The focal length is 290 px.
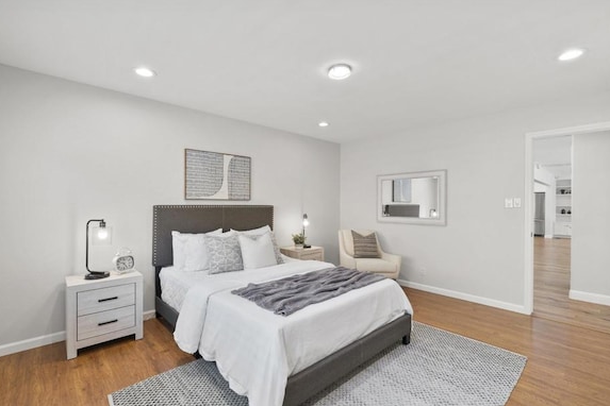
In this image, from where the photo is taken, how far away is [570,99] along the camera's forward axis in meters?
3.36

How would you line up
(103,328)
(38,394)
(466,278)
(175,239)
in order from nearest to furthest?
1. (38,394)
2. (103,328)
3. (175,239)
4. (466,278)

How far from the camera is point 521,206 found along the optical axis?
3.65 m

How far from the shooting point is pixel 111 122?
3.09 metres

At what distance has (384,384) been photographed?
218cm

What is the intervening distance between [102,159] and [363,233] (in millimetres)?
3847

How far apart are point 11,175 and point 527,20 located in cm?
423

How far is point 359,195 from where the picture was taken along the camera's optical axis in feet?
17.9

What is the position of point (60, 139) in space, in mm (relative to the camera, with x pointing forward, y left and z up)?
(2782, 2378, 613)

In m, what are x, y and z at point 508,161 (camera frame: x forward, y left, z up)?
(3.77, -2.59, 0.53)

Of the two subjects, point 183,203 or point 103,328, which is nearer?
point 103,328

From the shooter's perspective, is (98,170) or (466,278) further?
(466,278)

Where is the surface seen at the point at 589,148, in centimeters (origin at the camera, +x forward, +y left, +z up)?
(413, -393, 76)

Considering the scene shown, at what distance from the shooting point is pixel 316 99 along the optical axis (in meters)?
3.39

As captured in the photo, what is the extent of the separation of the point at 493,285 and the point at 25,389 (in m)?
4.88

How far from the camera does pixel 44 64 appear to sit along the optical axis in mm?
2519

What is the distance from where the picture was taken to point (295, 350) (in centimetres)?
182

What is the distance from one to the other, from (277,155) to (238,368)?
3.35 metres

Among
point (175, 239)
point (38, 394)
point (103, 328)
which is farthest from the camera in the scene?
point (175, 239)

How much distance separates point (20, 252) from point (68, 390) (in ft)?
4.48

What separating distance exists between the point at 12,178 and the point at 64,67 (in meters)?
1.09

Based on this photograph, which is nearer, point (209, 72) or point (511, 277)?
point (209, 72)

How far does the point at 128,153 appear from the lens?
3.20m
